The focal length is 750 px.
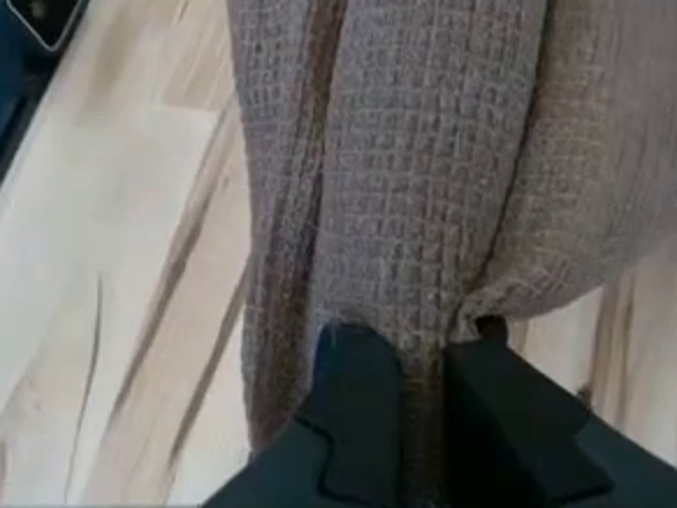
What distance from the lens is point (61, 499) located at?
11.25 inches

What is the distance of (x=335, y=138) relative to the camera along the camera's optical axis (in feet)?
0.354

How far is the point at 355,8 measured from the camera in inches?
4.27

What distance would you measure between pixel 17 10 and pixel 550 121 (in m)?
0.313

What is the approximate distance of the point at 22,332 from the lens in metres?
0.325

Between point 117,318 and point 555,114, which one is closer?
point 555,114

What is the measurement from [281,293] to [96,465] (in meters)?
0.205

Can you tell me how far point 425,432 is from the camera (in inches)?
3.71

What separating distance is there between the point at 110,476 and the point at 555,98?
0.787 ft

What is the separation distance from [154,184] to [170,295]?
0.056m

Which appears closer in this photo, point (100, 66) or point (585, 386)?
point (585, 386)

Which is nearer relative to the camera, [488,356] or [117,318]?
[488,356]

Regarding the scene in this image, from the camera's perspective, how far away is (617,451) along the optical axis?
67 millimetres

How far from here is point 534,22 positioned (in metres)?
0.106

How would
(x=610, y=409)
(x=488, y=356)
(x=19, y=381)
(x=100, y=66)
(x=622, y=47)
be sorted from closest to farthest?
(x=488, y=356) < (x=622, y=47) < (x=610, y=409) < (x=19, y=381) < (x=100, y=66)

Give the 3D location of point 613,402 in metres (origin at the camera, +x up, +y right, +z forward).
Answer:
(-0.053, 0.100, 0.273)

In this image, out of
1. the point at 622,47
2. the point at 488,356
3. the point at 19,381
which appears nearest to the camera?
the point at 488,356

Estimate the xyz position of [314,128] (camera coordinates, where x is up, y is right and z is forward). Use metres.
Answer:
(0.020, -0.004, 0.120)

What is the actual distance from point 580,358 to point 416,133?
8.10 inches

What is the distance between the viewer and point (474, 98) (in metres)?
0.101

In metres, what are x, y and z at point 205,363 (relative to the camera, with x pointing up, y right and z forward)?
(-0.044, -0.054, 0.306)

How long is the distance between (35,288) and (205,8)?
16.3 centimetres

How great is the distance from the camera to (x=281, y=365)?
0.391 ft
